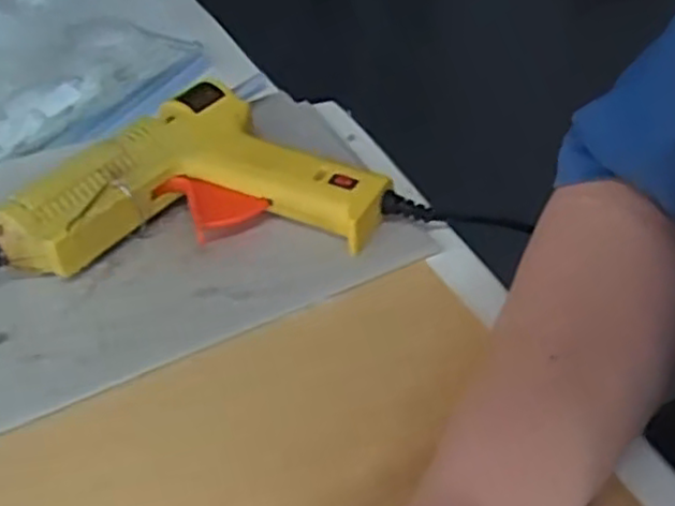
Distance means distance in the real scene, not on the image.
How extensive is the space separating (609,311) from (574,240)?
47 millimetres

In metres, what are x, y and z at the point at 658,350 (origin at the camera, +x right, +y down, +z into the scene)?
(0.128, 0.039, 0.303)

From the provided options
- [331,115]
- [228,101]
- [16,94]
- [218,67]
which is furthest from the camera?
[218,67]

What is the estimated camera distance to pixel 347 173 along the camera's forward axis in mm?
422

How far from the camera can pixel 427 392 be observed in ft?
1.113

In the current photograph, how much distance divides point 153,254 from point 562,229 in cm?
21.4

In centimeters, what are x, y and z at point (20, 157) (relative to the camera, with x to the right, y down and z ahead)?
(-24.1, -7.3, 60.7)

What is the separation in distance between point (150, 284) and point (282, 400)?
0.334 ft

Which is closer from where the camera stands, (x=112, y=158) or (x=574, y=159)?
(x=574, y=159)

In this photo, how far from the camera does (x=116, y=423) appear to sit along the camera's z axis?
346 mm

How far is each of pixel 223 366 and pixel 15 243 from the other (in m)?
0.125

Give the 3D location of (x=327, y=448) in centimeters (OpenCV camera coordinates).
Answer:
(-0.4, 8.3, 33.0)

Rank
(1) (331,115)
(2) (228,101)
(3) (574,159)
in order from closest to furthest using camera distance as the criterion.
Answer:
(3) (574,159), (2) (228,101), (1) (331,115)

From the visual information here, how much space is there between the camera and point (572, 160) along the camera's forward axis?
36.9 cm

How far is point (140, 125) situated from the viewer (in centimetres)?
44.6

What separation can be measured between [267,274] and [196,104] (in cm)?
12.2

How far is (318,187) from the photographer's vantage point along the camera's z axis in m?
0.420

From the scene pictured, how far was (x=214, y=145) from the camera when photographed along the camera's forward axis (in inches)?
17.43

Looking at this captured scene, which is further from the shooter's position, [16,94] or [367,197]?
[16,94]

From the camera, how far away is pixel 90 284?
411mm

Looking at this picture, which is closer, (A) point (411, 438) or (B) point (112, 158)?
(A) point (411, 438)

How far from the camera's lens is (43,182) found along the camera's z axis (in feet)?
1.314

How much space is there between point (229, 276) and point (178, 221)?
0.057m
